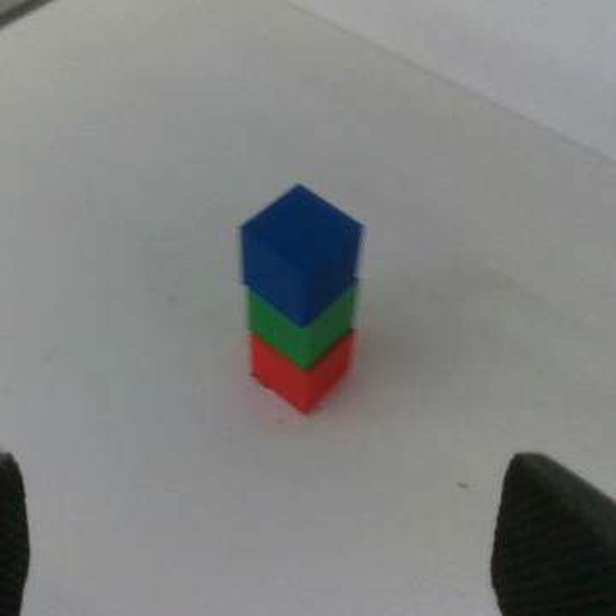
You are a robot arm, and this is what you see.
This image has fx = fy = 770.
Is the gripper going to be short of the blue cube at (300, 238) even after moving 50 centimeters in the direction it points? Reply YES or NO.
NO
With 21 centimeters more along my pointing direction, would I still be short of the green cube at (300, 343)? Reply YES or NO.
YES
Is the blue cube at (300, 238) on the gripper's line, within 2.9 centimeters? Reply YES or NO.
NO
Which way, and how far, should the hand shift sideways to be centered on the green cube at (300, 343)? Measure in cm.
4.0 right
